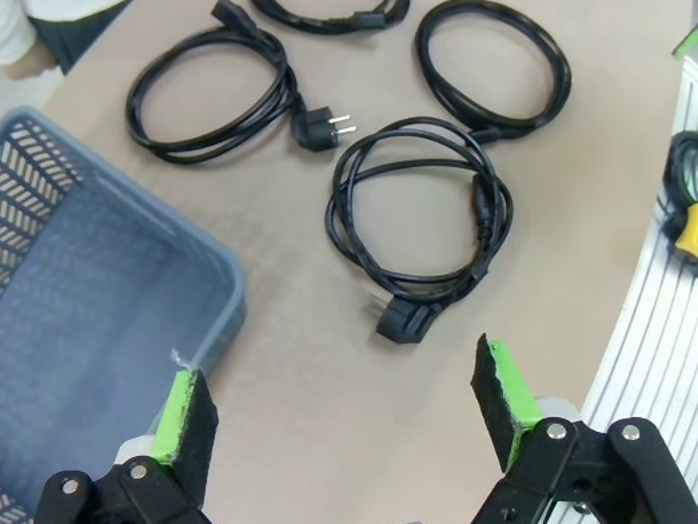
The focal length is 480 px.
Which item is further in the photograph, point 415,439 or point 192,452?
point 415,439

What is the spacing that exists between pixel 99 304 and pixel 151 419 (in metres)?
0.106

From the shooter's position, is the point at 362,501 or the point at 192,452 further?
the point at 362,501

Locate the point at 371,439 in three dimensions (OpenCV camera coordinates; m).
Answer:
(0.018, 0.144, 0.378)

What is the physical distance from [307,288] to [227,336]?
0.101m

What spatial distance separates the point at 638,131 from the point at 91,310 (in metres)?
0.586

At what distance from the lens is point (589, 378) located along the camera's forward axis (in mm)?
404

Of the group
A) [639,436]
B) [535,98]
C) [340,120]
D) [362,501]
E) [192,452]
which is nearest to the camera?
[639,436]

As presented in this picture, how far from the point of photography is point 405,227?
0.416 m

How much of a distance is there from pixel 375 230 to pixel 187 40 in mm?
261

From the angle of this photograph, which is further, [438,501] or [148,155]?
[148,155]

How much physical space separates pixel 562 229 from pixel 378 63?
240 millimetres

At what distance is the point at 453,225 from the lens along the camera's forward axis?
16.54 inches

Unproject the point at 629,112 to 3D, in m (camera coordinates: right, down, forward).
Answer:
(0.319, -0.167, 0.470)

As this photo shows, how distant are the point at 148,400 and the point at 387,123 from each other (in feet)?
1.054

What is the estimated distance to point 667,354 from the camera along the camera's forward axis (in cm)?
56.8

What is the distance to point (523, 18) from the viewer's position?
0.463 meters

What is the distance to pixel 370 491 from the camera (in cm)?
36.9

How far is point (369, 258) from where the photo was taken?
39.7 centimetres

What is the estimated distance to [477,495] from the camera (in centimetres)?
37.5

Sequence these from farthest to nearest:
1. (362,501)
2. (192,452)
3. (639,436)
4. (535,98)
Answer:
(535,98), (362,501), (192,452), (639,436)

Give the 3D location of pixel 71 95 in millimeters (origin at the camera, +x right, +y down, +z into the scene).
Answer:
(-280, -165, 412)

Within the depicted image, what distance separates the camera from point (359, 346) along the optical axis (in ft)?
1.286
